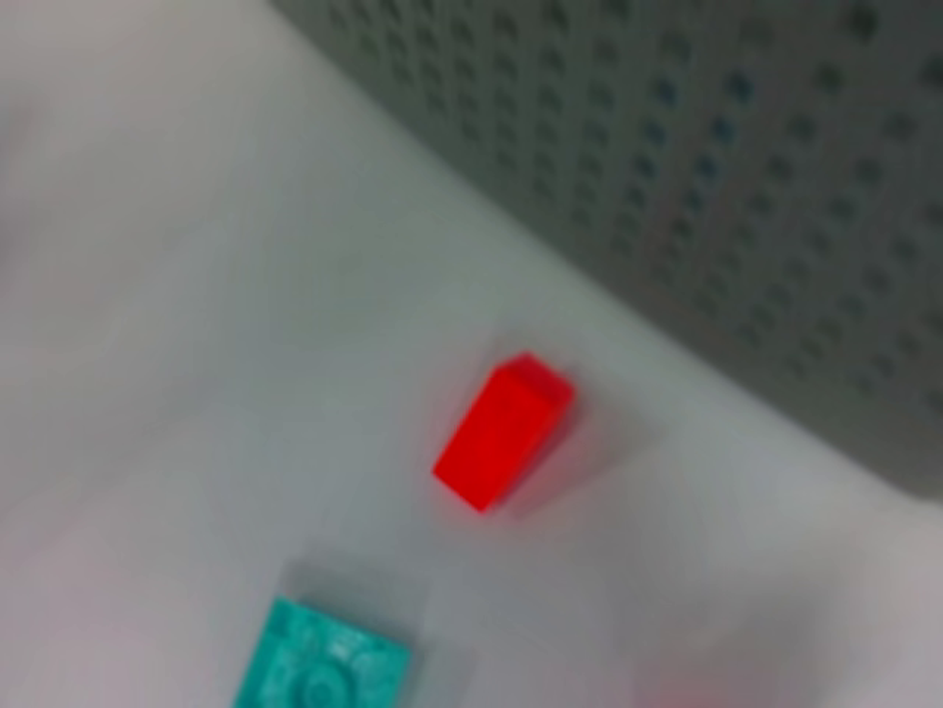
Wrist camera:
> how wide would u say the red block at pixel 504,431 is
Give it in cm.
1.7cm
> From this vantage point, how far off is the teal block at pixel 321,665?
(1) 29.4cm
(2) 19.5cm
2
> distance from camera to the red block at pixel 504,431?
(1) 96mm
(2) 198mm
2
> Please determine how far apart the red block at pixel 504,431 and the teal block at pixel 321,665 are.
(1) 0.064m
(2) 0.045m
1
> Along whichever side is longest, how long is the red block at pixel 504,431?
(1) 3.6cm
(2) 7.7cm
1
